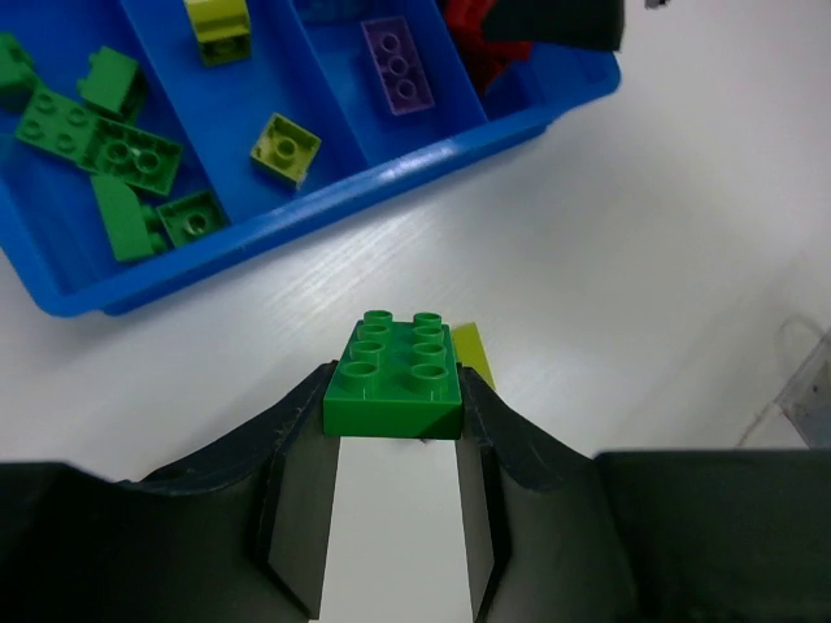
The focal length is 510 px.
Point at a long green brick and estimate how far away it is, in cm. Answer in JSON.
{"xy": [394, 388], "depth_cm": 11.9}
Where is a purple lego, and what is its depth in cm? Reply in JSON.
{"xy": [396, 61], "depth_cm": 33.6}
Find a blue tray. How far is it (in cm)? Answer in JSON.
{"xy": [304, 72], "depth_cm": 30.9}
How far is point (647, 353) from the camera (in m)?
0.415
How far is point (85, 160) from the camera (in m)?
0.276
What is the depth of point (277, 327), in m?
0.326
